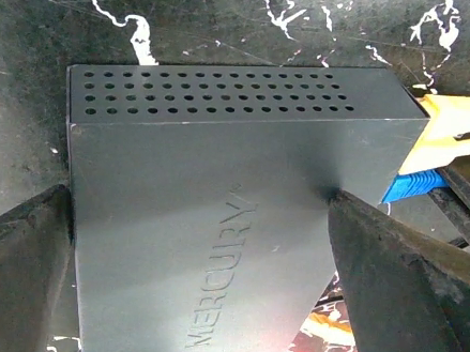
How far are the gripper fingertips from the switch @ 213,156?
That's about 0.030 metres.

